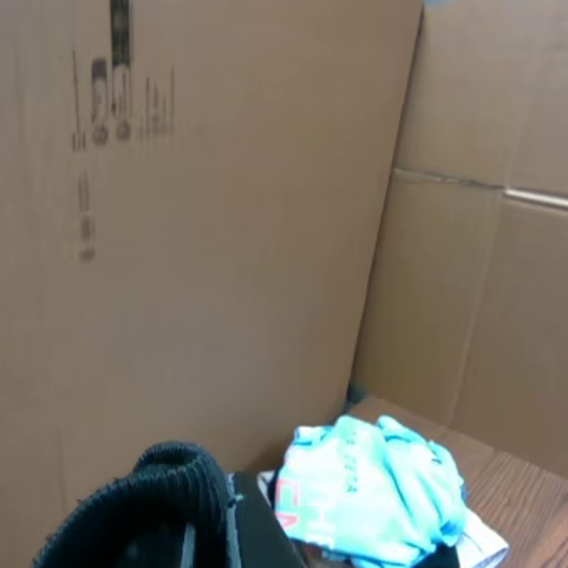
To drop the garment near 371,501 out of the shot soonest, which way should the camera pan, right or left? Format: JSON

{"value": "left"}

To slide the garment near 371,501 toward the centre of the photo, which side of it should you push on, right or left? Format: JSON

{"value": "right"}

